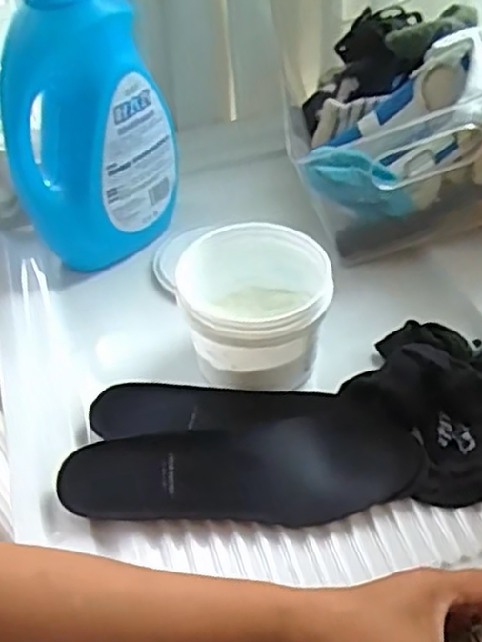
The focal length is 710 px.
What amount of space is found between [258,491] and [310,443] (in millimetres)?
58

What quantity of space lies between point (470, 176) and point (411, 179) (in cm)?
5.5

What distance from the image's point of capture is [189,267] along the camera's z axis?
0.64 metres

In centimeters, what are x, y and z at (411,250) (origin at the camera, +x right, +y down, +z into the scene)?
(17.7, -6.9, 74.1)

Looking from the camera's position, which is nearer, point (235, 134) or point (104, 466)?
point (104, 466)

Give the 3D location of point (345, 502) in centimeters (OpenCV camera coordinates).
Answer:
(7.9, 13.8, 52.2)

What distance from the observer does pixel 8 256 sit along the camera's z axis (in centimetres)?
84.6

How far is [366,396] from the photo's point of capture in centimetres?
56.2

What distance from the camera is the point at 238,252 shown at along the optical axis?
25.44 inches

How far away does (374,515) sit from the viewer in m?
0.53

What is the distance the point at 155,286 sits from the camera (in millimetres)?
757

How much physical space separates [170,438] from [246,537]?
9.6cm

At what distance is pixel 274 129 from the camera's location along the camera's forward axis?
3.060 feet

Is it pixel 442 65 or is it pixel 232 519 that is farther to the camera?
pixel 442 65

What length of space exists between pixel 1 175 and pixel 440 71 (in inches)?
18.32

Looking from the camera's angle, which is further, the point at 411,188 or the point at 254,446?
the point at 411,188

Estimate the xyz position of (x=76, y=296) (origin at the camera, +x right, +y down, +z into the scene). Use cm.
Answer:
(-17.1, -2.2, 76.2)

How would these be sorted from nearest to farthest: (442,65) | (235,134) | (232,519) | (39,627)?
(39,627) < (232,519) < (442,65) < (235,134)

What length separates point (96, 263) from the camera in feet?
2.58

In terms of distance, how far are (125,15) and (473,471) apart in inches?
19.20

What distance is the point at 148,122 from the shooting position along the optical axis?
0.74 meters

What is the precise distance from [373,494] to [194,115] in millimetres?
596

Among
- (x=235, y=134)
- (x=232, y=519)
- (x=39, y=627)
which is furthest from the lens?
(x=235, y=134)
